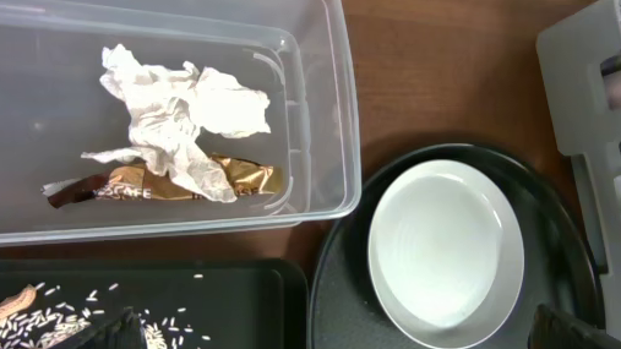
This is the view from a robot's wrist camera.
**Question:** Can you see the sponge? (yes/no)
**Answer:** No.

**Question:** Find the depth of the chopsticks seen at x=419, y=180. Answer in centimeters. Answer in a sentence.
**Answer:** I can't tell, because I don't see any chopsticks.

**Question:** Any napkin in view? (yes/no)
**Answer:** Yes.

